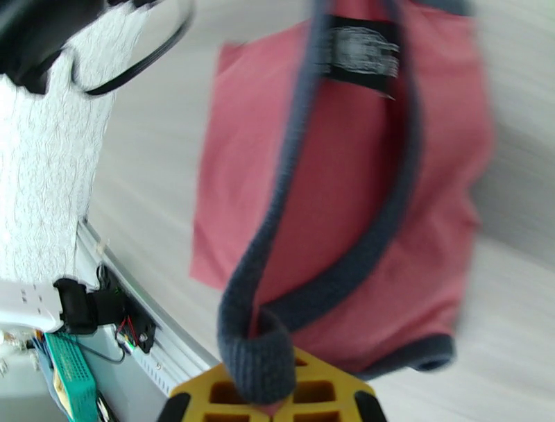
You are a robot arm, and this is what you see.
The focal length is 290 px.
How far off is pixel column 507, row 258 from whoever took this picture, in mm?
154 millimetres
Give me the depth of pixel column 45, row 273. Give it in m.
0.551 metres
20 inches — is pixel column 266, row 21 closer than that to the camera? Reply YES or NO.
YES
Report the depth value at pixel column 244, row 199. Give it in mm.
286 millimetres
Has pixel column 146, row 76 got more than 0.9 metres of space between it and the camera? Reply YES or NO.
NO
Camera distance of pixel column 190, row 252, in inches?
13.3 inches
